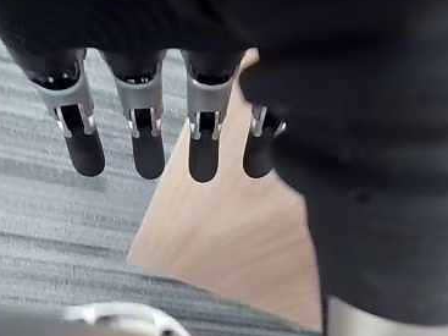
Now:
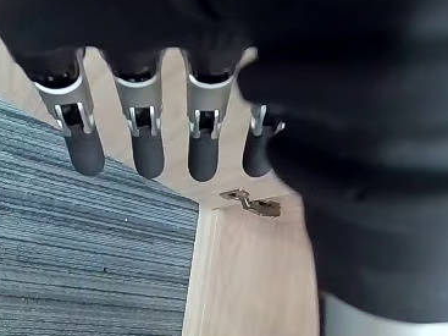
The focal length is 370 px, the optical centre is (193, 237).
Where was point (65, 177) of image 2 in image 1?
[209, 331]
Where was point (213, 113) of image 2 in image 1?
on the gripper
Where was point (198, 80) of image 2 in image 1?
on the gripper
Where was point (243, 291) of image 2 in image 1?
out of view
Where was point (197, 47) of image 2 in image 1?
on the gripper
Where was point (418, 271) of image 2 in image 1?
on the gripper
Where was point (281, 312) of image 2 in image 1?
out of view
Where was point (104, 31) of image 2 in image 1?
on the gripper
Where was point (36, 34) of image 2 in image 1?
on the gripper
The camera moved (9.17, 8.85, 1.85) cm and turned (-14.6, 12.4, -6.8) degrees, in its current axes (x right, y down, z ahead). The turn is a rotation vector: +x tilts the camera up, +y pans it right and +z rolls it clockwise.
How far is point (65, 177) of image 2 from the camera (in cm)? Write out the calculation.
Same point in image 1: (209, 331)
Lens distortion: small
Without the rotation = (209, 331) rotated by (14.6, -12.4, 6.8) degrees = (123, 232)
Parallax in x = 123 - 65 = 58 px
Pixels from centre = 123 - 193 = -70 px
Depth = (focal length · move right - pixels from centre · move ahead) / parallax = (370 · 9.17 - (-70) · 1.85) / 58 = (3392.9 - (-129.5)) / 58 = 3522.4 / 58 = 60.7 cm
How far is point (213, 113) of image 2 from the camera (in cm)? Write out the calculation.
Same point in image 1: it moves with the camera, so can't triangulate
Depth by eye ≈ 14.4 cm
